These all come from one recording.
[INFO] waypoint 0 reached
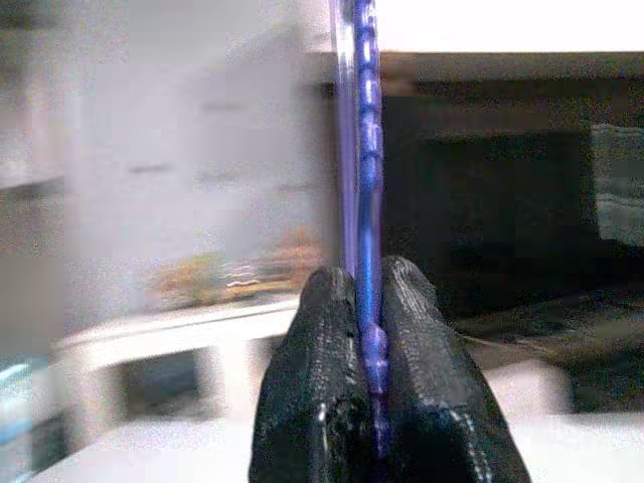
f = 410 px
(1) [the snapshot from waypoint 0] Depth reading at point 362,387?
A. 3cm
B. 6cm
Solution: B. 6cm
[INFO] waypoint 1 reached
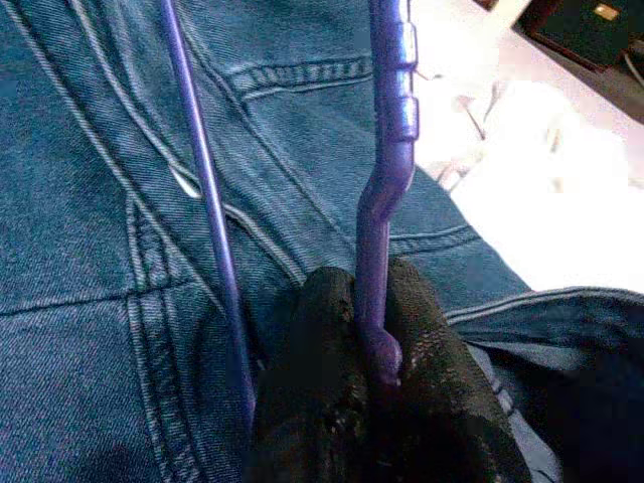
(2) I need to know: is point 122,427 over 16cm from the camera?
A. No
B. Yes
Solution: A. No
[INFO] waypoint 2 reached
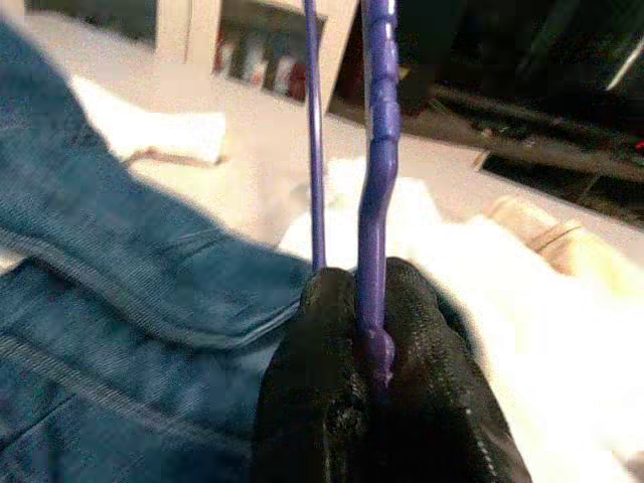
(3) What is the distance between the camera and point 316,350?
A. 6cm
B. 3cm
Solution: A. 6cm
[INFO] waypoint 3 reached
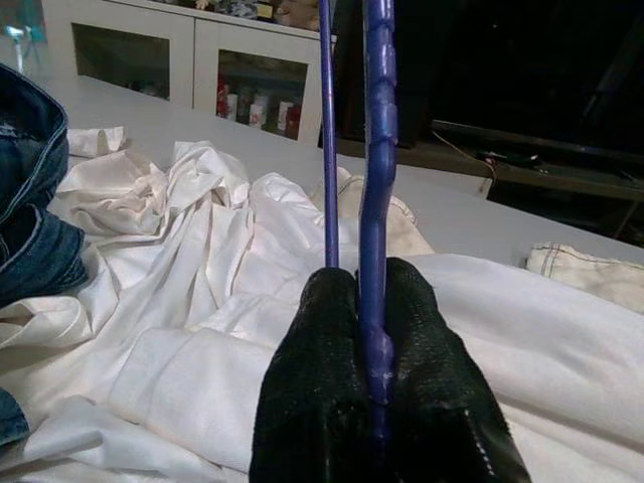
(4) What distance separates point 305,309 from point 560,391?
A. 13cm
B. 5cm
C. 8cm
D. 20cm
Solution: A. 13cm
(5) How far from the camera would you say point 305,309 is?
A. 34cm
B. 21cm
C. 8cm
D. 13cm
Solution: C. 8cm
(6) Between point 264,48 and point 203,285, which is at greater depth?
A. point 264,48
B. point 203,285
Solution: A. point 264,48
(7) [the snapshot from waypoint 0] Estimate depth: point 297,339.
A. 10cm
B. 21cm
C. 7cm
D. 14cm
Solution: C. 7cm
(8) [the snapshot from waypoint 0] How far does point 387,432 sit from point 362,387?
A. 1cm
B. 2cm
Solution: A. 1cm
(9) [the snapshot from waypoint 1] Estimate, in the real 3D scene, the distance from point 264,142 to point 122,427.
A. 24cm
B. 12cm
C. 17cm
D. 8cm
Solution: D. 8cm
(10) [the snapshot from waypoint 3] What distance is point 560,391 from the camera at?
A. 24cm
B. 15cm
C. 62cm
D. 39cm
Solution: B. 15cm
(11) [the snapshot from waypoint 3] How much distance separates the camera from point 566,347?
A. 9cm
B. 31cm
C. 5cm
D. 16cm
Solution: D. 16cm
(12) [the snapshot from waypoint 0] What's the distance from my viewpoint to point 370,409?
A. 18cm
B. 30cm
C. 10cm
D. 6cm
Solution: D. 6cm
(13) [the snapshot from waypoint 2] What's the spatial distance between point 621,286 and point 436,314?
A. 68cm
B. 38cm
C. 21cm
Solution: B. 38cm
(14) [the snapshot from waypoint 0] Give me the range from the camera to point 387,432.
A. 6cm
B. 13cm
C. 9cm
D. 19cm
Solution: A. 6cm
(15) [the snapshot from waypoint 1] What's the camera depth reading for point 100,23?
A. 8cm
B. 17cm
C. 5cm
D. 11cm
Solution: D. 11cm
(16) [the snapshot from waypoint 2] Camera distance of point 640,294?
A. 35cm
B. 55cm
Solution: A. 35cm
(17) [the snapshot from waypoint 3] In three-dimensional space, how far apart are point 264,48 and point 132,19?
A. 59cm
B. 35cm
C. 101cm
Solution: B. 35cm
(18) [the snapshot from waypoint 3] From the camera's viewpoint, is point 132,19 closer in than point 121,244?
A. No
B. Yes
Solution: A. No
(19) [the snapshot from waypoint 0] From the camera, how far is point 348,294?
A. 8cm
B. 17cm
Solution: A. 8cm
